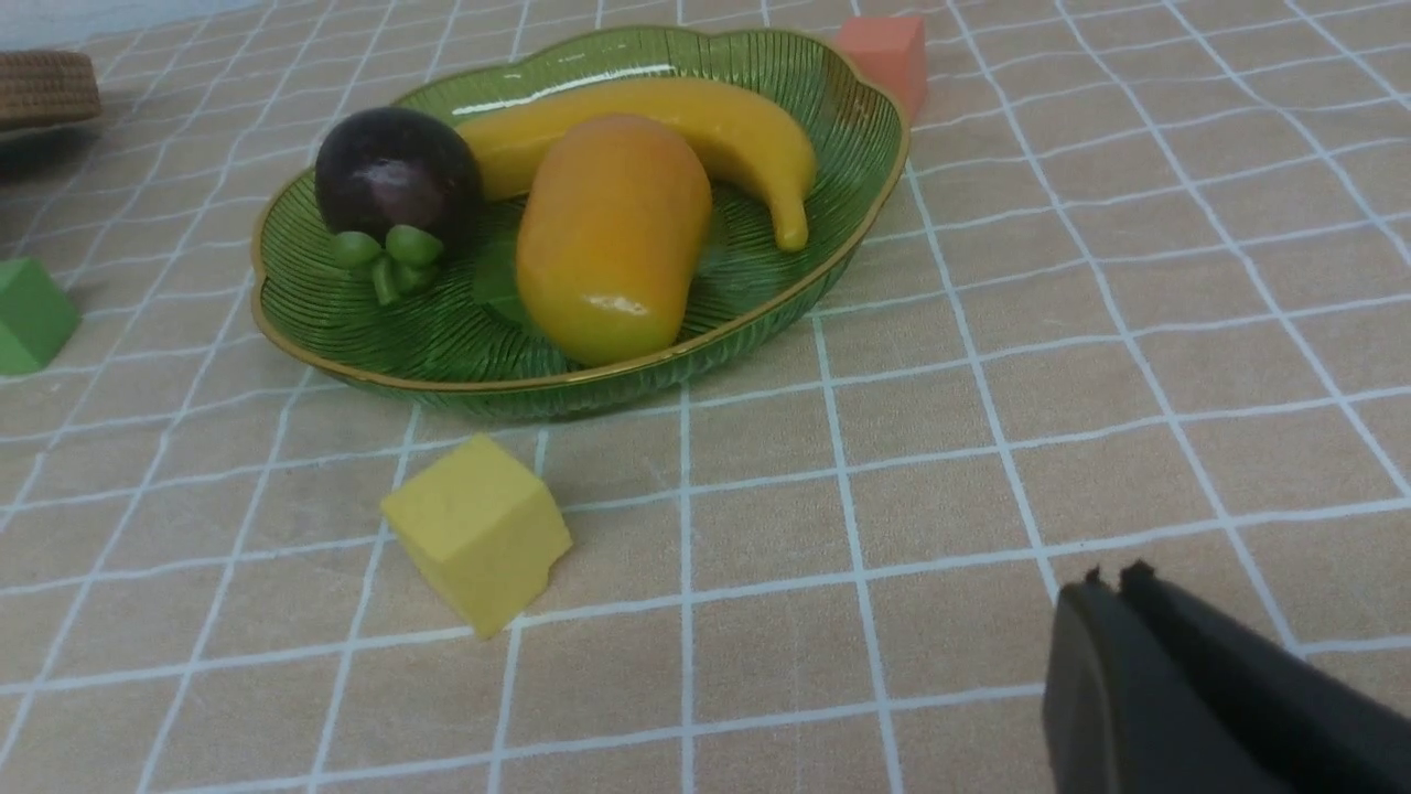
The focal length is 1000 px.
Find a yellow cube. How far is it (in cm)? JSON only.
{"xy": [472, 514], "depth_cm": 26.3}
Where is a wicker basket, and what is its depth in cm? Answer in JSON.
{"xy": [46, 75], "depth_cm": 51.2}
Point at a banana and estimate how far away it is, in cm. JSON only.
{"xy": [746, 139], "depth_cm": 38.5}
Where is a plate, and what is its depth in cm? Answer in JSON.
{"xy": [443, 349], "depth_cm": 37.6}
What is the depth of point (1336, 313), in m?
0.312
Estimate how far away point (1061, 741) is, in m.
0.102
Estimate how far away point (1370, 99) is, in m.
0.393
